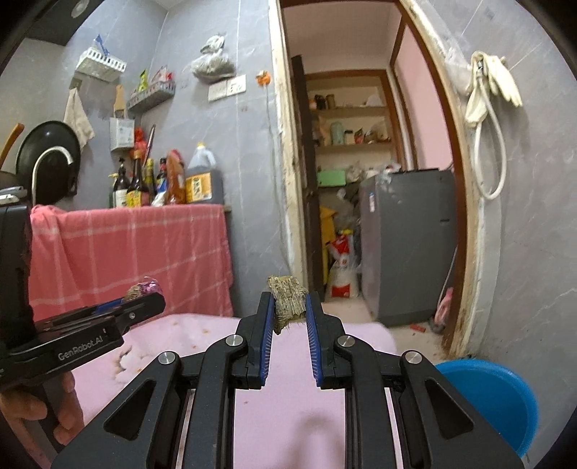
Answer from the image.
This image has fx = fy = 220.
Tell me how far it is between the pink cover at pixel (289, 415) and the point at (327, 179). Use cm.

It comes to 178.0 cm.

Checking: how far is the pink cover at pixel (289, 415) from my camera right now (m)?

The depth is 0.166 m.

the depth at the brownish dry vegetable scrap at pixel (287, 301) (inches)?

4.9 in or so.

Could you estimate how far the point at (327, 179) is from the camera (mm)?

Its depth is about 1776 mm.

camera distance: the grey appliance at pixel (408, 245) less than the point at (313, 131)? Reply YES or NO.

YES

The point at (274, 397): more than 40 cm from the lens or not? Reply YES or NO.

NO

